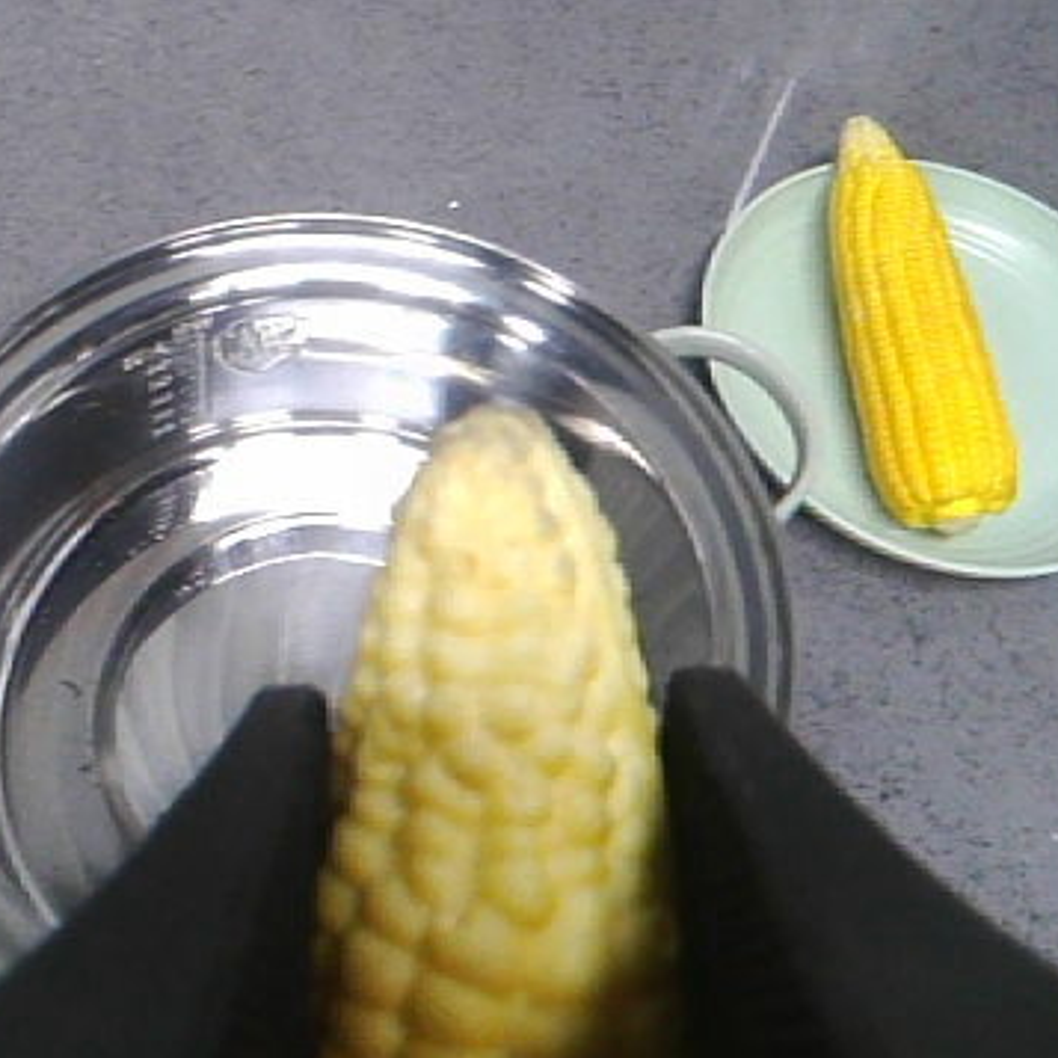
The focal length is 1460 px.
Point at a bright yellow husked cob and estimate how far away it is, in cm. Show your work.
Position in the image: (517, 751)
Opposite edges: (339, 794), (659, 794)
Span in the image = 659 - 339 = 320 px
Actual span ≈ 2.2 cm
Distance from the camera = focal length * actual span / span in the image = 1460 * 2.2 / 320 = 10.0 cm
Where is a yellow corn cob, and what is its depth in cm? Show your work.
Position in the image: (932, 413)
Opposite edges: (846, 340), (974, 304)
Span in the image = sqrt((974 - 846)^2 + (340 - 304)^2) = 133 px
Actual span ≈ 5.0 cm
Distance from the camera = focal length * actual span / span in the image = 1460 * 5.0 / 133 = 54.9 cm
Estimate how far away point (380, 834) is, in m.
0.10
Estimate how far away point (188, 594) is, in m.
0.47
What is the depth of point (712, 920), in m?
0.08
